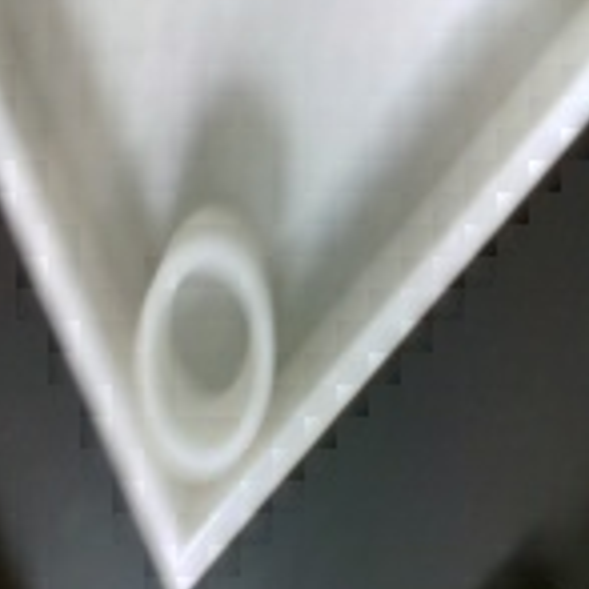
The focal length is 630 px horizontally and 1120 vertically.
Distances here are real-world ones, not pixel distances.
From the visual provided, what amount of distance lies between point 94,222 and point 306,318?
59 mm

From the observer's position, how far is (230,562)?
18.7cm

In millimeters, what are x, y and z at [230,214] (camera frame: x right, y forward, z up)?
(-17, 168, 12)

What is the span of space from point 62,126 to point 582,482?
0.159 metres

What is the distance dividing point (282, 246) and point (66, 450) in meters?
0.070

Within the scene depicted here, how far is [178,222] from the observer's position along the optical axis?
6.74 inches

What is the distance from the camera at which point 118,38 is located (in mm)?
164

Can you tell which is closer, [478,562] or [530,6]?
[530,6]

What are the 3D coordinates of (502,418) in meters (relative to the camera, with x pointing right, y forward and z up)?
(0.061, 0.186, -0.020)

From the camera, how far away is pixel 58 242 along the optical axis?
155 millimetres

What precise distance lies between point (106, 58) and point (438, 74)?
0.087 meters

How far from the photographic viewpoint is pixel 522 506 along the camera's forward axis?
190 millimetres

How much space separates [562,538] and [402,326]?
0.257 ft

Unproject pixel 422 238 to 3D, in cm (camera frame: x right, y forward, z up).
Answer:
(3.2, 16.1, 0.8)

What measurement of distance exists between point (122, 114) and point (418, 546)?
110 mm

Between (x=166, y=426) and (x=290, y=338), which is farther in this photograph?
(x=290, y=338)

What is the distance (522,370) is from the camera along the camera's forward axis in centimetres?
18.4

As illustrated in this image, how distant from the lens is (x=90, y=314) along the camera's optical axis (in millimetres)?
158

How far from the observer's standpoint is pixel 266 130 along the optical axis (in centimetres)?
16.9

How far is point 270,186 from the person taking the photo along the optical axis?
0.171 metres
